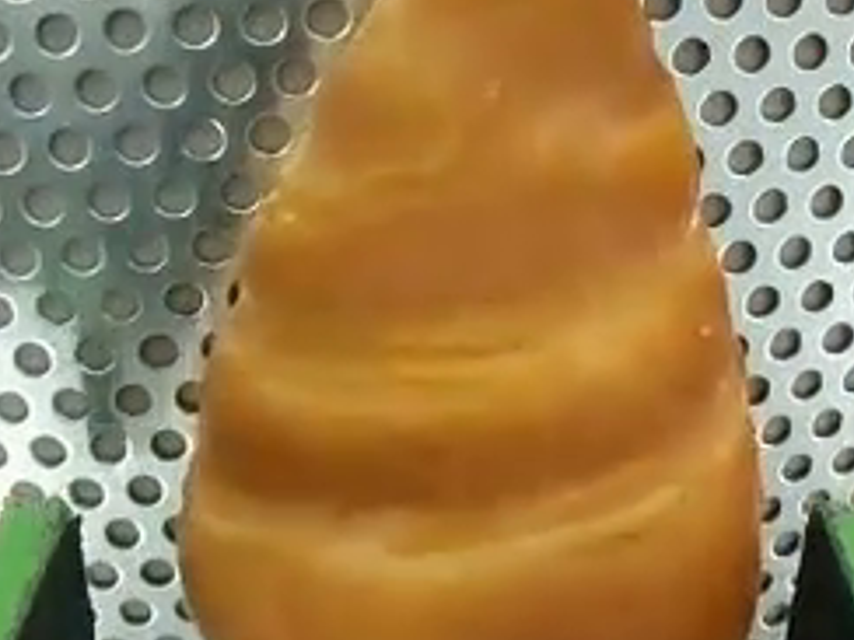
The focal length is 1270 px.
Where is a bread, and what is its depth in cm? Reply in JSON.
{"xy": [474, 505], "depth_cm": 12.3}
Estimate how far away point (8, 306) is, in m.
0.154
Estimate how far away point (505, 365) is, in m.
0.123
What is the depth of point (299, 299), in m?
0.129
